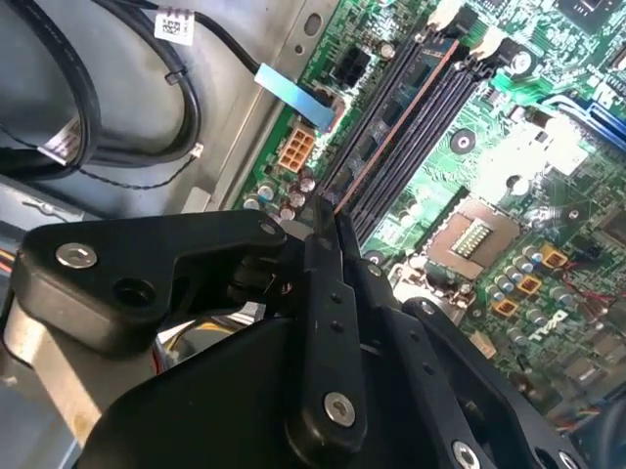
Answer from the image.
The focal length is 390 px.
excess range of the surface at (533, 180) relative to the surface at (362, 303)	8.4 centimetres.
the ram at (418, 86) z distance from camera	16.4 centimetres.
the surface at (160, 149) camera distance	19.7 centimetres.
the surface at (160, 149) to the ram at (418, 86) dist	12.8 centimetres.
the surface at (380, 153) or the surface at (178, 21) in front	The surface at (178, 21).
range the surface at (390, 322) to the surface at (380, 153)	10.3 centimetres.
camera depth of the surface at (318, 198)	15.6 centimetres.
